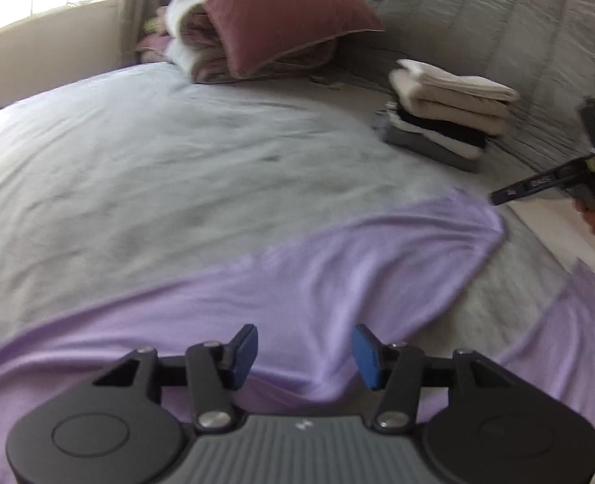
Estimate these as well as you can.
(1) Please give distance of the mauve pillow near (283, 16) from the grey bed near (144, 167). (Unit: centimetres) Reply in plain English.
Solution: Between the mauve pillow near (283, 16) and the grey bed near (144, 167), the distance is 53.3 centimetres.
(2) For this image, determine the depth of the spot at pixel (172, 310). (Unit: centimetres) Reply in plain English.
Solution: The distance between the lens and the spot at pixel (172, 310) is 20.2 centimetres.
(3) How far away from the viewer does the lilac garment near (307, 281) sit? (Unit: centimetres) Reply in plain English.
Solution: In this image, the depth of the lilac garment near (307, 281) is roughly 24.2 centimetres.
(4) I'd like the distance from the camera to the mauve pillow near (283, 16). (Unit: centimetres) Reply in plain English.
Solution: Looking through the camera, the mauve pillow near (283, 16) is about 59.2 centimetres away.
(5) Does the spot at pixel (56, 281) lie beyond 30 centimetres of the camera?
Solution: No
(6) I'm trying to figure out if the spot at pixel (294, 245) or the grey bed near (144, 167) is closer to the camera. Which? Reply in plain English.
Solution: In this photo, of the spot at pixel (294, 245) and the grey bed near (144, 167), the one closer to the camera is the spot at pixel (294, 245).
